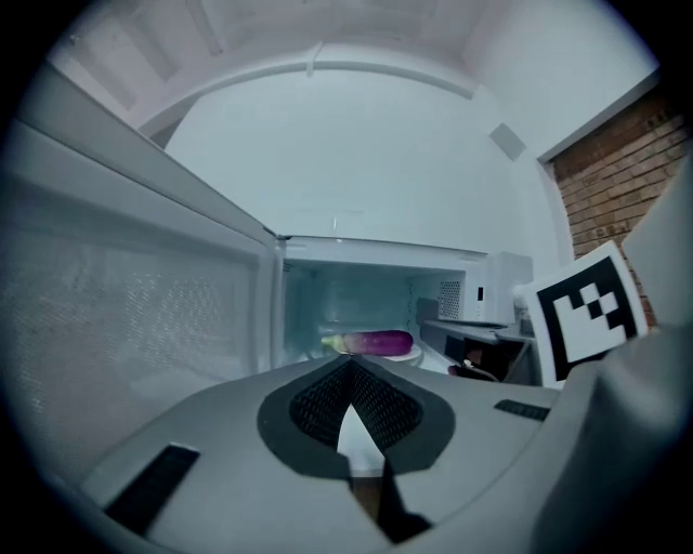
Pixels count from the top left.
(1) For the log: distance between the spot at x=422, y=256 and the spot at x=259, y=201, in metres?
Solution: around 0.639 metres
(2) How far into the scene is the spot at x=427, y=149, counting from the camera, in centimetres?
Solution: around 62.3 centimetres
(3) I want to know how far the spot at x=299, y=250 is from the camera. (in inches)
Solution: around 8.7 inches
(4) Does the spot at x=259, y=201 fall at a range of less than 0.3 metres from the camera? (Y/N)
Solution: N
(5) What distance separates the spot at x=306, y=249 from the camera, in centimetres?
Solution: around 22.2 centimetres
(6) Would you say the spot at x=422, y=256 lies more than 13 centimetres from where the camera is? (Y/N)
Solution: Y
